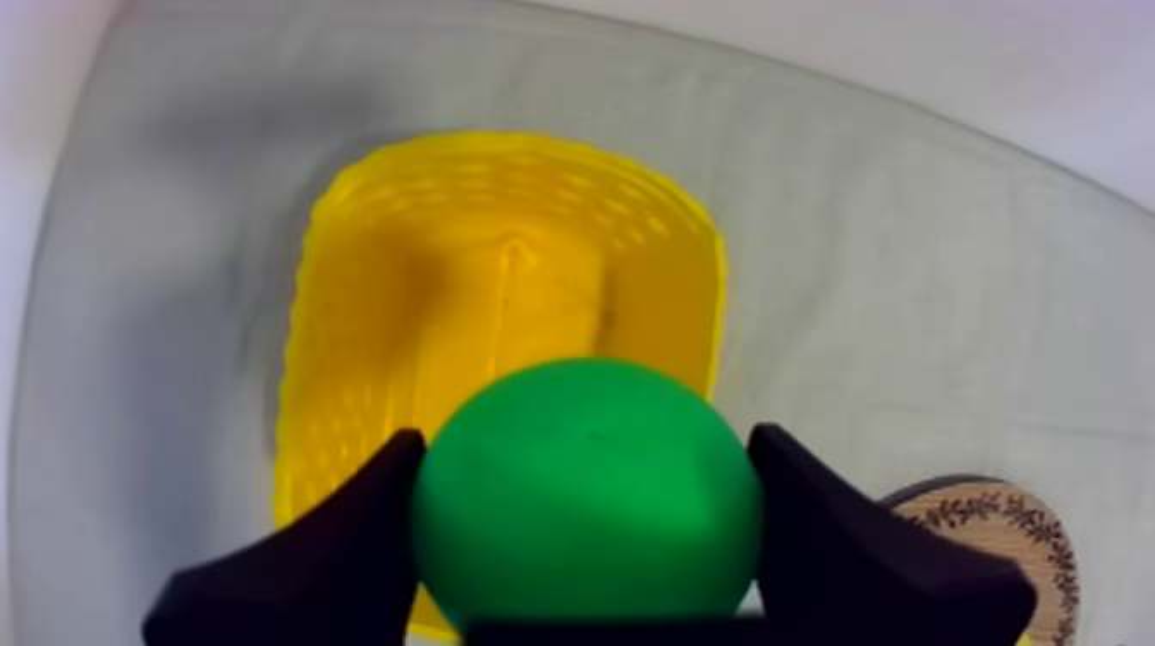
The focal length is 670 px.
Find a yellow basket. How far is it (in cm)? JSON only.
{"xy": [511, 251], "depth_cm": 38.4}
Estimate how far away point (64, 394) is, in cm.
35.6
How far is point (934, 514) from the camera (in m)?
0.40
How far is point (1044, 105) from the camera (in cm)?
36.4
